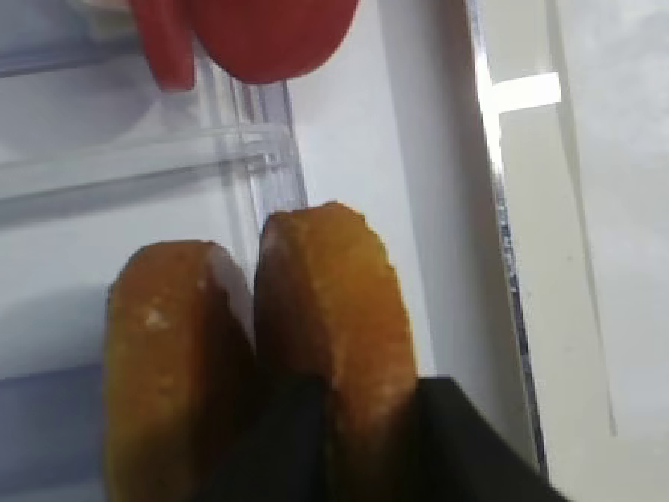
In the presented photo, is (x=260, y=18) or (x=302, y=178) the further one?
(x=302, y=178)

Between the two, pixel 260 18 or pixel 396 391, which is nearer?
pixel 396 391

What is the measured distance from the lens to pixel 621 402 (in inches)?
9.20

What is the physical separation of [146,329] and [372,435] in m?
0.047

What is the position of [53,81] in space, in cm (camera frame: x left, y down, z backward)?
(8.3, -5.0, -22.3)

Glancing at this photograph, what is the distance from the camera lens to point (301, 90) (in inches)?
9.01

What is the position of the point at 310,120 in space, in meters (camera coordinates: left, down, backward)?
(0.007, -0.040, -0.229)

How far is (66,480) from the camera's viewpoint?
0.741 ft

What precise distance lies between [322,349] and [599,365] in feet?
0.486

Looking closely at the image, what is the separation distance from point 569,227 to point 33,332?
16.7cm

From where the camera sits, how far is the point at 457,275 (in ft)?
0.762

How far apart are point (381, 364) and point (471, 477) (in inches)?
1.22

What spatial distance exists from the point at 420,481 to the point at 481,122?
147 millimetres

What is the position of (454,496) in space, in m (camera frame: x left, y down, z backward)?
(-0.014, 0.028, -0.083)

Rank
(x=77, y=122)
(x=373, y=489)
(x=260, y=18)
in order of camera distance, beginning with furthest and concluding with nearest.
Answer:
(x=77, y=122)
(x=260, y=18)
(x=373, y=489)

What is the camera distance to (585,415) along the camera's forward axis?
23.2cm

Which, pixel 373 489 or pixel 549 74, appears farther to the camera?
pixel 549 74

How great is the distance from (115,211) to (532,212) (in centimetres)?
12.8

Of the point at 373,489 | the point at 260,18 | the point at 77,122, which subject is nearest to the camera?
the point at 373,489

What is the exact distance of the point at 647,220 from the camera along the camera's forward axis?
23.2cm

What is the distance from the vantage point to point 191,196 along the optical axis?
0.741 ft

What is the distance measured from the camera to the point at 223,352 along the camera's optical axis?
14.3 centimetres

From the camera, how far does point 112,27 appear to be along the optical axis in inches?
8.78
